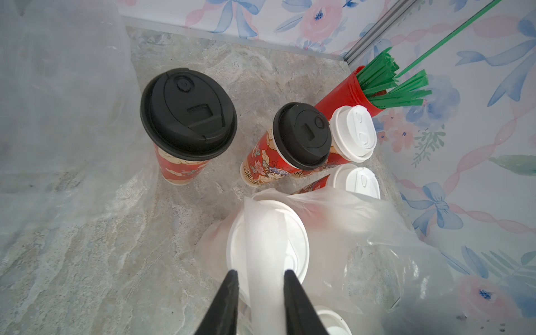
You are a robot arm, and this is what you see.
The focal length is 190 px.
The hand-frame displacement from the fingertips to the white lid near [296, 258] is 3.2 centimeters to the right, 6.4 centimeters down and 6.3 centimeters forward.
